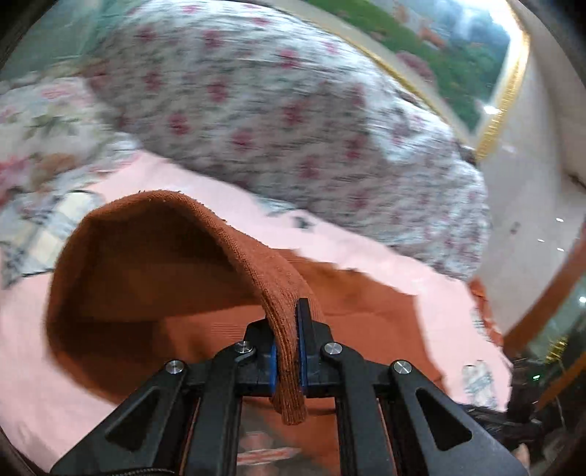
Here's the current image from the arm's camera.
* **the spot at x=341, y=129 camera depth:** 413 millimeters
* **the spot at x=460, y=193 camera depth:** 611 millimeters
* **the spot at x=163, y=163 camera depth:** 375 millimeters
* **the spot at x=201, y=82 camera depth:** 328 millimeters
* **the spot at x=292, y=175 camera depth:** 476 millimeters
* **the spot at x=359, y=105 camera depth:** 386 millimeters
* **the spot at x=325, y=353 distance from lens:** 74 millimeters
